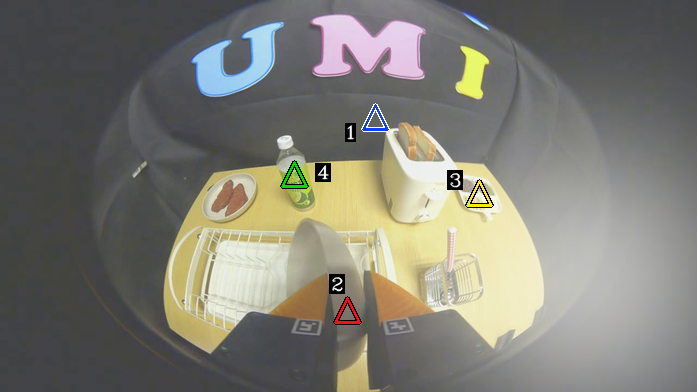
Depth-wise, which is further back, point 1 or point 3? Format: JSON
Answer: {"estimate": "point 1"}
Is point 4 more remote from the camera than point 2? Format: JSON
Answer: {"estimate": true}
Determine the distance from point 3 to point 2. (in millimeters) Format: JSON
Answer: {"estimate_mm": 542}
